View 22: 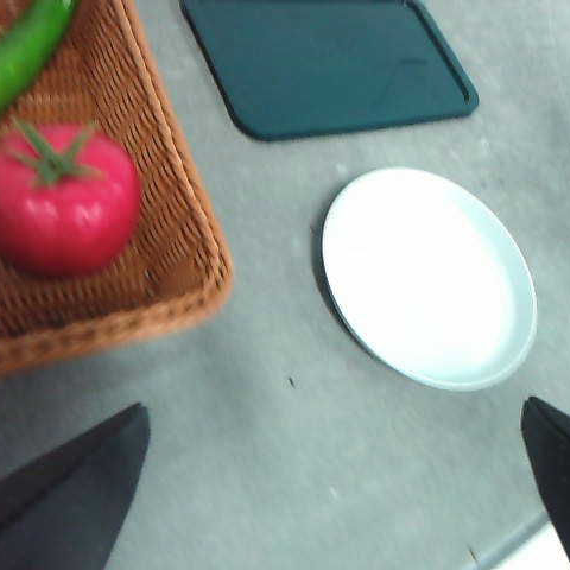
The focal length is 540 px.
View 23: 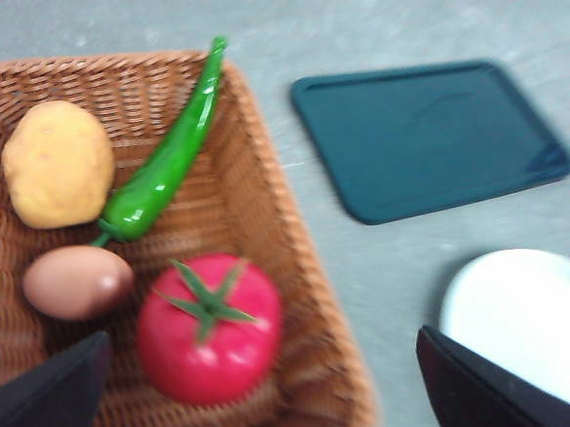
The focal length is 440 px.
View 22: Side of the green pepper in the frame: left.
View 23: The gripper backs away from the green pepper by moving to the right.
